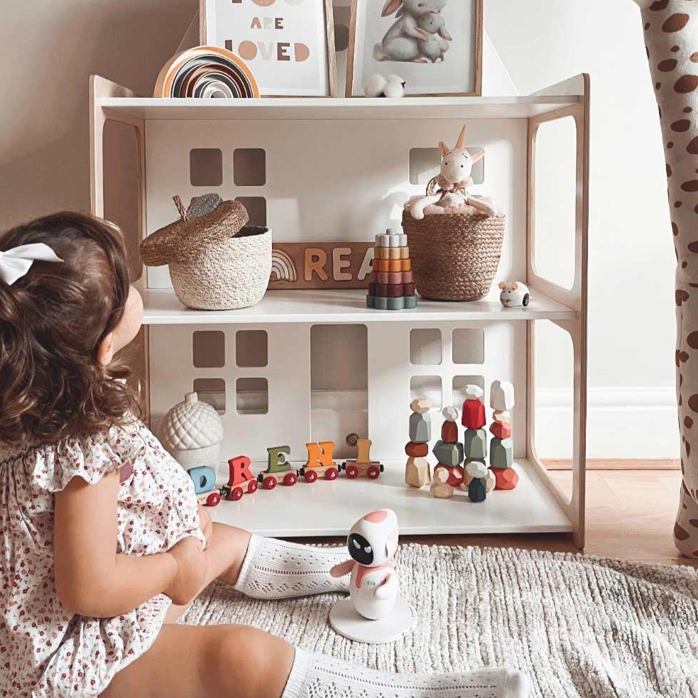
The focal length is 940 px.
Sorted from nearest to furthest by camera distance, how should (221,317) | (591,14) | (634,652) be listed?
1. (634,652)
2. (221,317)
3. (591,14)

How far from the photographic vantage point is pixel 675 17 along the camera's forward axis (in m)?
1.28

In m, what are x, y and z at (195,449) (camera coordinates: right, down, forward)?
(-0.26, 0.17, 1.62)

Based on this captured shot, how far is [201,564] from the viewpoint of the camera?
1.04 metres

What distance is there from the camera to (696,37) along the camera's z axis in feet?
4.19

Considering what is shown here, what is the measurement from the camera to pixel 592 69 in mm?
1763

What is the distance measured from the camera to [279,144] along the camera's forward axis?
1747mm

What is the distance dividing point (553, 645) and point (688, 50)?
2.66 ft

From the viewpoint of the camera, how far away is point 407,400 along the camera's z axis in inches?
71.8

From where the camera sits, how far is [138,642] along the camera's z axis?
0.95m

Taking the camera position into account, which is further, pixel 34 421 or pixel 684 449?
pixel 684 449

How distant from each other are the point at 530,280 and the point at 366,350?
0.34 metres

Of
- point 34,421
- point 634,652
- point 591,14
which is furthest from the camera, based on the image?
point 591,14

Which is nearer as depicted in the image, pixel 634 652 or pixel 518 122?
pixel 634 652

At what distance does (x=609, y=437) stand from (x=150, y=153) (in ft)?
3.48

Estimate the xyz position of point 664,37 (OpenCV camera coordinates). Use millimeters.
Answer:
(435, -428, 1282)

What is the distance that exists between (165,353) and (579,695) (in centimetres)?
103

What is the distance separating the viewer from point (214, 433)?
164cm

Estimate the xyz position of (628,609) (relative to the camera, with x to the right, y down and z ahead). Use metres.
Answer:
(0.37, 0.35, 1.26)

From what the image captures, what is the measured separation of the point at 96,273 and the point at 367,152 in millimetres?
946

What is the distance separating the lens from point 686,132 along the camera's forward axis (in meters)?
1.27

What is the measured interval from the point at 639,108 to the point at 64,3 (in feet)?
3.59

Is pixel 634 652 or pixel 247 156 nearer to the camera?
pixel 634 652
